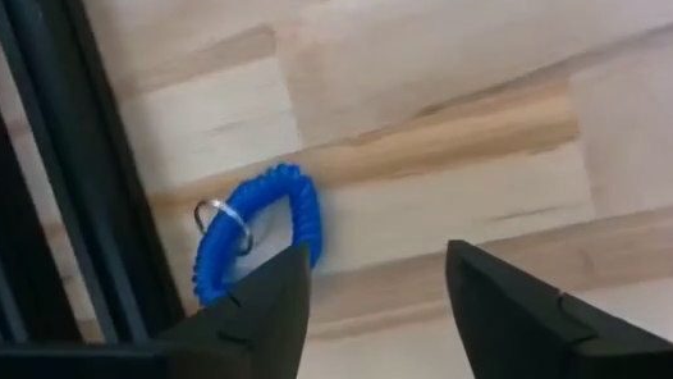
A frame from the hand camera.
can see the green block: no
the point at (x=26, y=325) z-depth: 16.1 cm
